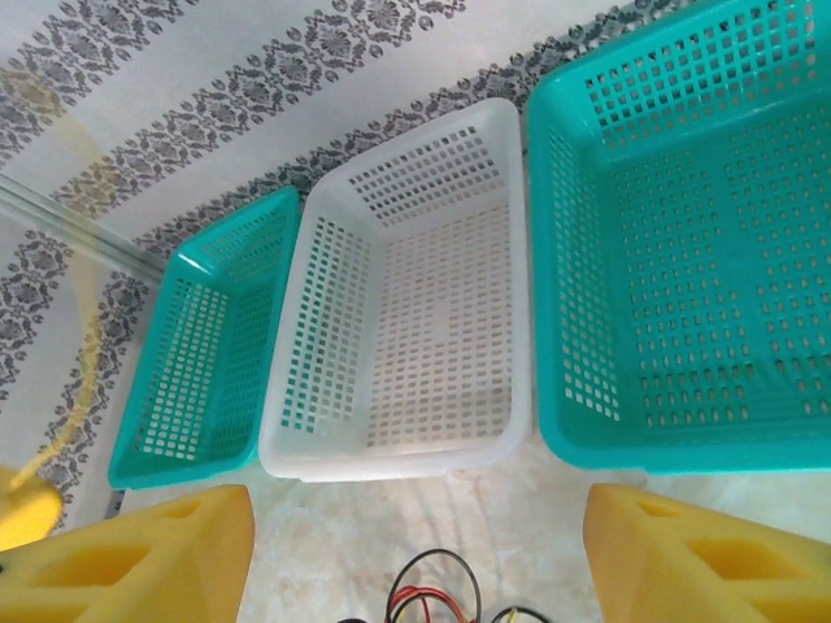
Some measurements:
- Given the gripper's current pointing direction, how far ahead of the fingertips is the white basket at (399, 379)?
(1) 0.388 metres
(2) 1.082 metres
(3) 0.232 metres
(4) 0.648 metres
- 1
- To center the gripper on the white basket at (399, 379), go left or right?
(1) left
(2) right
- 1
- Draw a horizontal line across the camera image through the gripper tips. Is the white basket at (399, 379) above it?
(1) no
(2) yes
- 2
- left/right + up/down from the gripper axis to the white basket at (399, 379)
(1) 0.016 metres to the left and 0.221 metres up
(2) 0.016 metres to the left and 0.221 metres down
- 2
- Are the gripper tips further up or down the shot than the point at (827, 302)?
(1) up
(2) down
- 2
